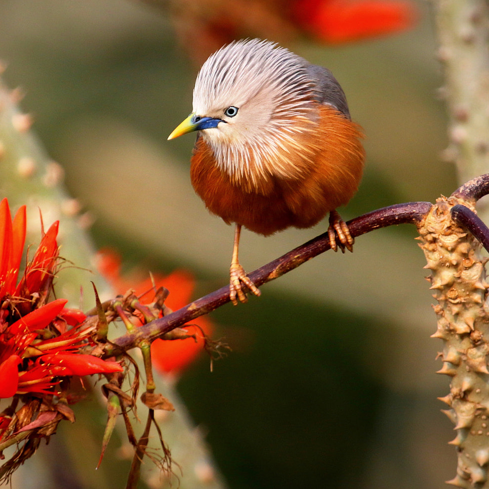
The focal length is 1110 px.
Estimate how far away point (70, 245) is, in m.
0.578
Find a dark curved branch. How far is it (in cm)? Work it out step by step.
Location: (270, 274)
Opposite edges: (106, 351), (432, 204)
Span in pixels = √((432 − 106)² + (351 − 204)²) = 358 px
Physical span ≈ 12.6 cm
Distance from the camera = focal length × physical span ÷ span in pixels = 1110 × 12.6 ÷ 358 = 39.1 cm
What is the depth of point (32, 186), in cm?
59.0
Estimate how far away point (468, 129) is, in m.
0.561
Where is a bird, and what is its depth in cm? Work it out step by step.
Location: (271, 144)
Opposite edges: (247, 41), (257, 294)
Span in pixels = √((257 − 247)² + (294 − 41)²) = 253 px
Physical span ≈ 9.9 cm
Distance from the camera = focal length × physical span ÷ span in pixels = 1110 × 9.9 ÷ 253 = 43.4 cm
